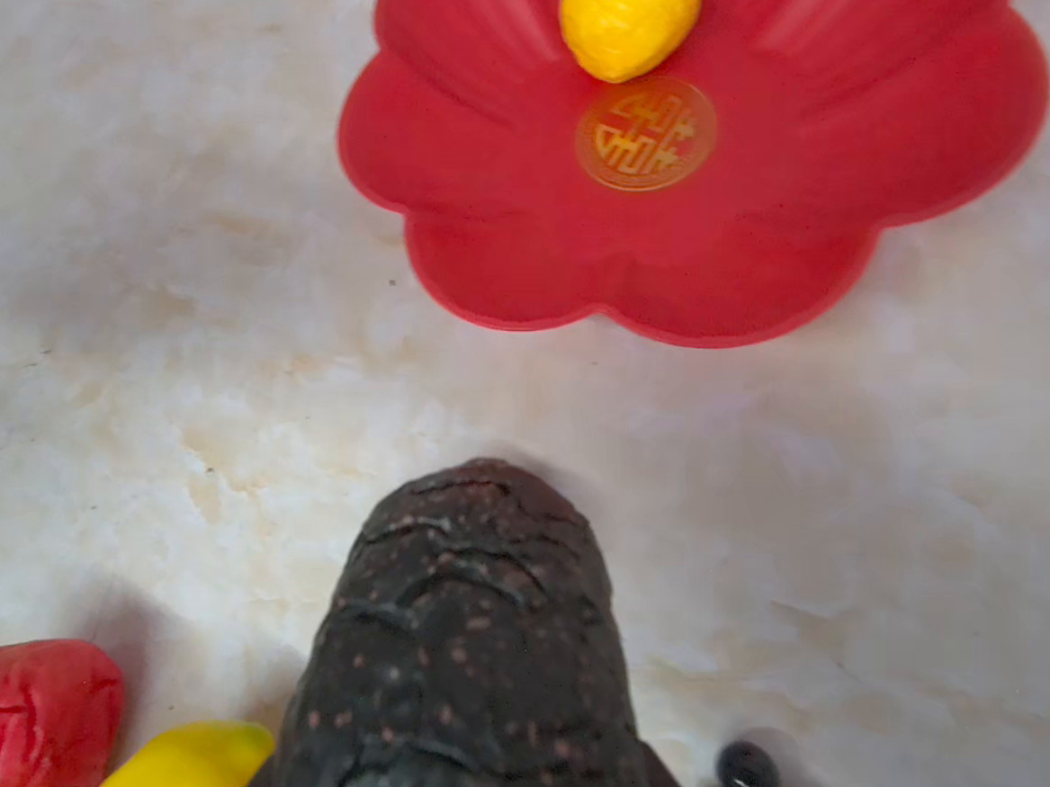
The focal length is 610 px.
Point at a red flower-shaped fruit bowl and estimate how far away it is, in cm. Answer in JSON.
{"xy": [690, 199], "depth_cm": 25.9}
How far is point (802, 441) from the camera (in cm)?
22.2
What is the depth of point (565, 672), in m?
0.070
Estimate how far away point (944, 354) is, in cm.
21.8
